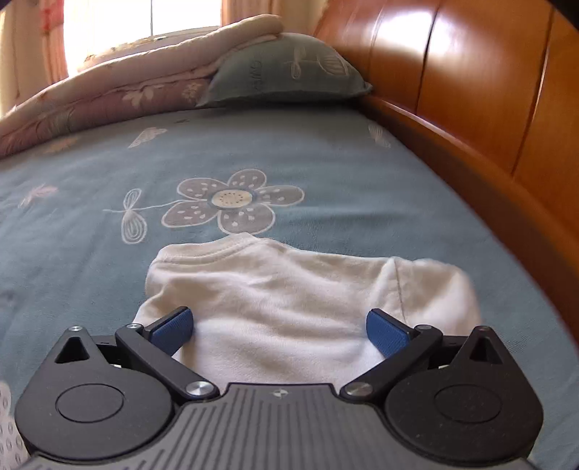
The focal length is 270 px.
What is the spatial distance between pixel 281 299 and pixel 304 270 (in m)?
0.022

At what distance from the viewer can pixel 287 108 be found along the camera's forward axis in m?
0.623

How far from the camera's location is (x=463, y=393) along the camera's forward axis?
47mm

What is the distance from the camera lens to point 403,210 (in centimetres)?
26.5

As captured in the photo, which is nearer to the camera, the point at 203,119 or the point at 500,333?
the point at 500,333

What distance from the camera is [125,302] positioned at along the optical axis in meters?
0.175

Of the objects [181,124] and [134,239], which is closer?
[134,239]

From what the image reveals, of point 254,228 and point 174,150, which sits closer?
point 254,228

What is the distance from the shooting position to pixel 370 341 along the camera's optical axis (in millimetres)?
121

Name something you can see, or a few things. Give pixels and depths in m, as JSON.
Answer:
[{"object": "bed", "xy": [326, 172], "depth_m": 0.338}]

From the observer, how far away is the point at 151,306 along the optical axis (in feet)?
0.421

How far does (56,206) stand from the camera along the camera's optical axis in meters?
0.291

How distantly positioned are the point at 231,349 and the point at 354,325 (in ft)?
0.202

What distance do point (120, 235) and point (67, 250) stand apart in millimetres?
67

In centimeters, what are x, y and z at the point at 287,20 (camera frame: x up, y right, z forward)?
(189.1, 6.1, 163.2)

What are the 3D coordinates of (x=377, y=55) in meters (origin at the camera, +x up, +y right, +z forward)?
(0.490, 0.247, 0.523)

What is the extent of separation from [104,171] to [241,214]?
11.53 inches

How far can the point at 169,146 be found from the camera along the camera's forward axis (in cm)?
43.3
